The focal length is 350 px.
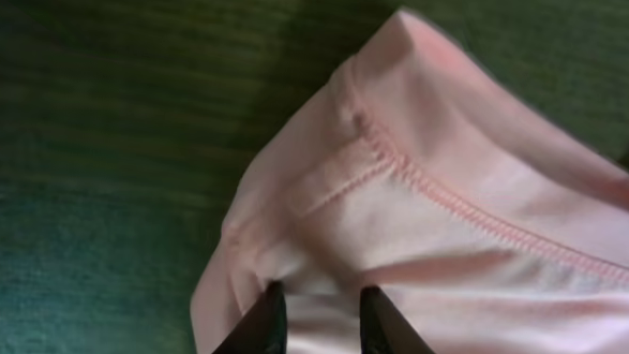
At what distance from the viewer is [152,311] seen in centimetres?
9.5

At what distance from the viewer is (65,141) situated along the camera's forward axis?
0.280 feet

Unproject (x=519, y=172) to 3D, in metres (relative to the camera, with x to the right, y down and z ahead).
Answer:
(0.059, -0.001, 0.097)

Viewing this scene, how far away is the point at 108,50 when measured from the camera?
0.08 m

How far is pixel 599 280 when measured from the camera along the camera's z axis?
109 millimetres

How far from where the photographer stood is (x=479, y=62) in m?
0.10

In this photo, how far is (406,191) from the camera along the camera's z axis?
9.3cm

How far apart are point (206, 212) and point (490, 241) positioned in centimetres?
8.1

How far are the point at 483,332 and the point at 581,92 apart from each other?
0.265ft

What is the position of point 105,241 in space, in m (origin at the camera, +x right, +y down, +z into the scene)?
(-0.053, 0.017, 0.090)

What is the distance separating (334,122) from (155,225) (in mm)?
54

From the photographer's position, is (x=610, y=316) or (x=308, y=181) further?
(x=610, y=316)

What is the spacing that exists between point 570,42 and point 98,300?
152 mm

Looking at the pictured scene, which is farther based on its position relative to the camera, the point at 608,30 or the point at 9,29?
the point at 608,30

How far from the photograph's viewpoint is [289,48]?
0.09 meters

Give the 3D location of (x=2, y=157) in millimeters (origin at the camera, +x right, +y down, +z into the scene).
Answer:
(-74, -5, 84)

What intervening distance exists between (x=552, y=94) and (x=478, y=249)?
0.171ft

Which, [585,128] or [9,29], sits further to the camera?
[585,128]

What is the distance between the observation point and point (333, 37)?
9.0 centimetres

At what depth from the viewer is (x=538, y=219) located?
10.1 centimetres

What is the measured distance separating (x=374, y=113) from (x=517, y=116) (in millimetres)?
43
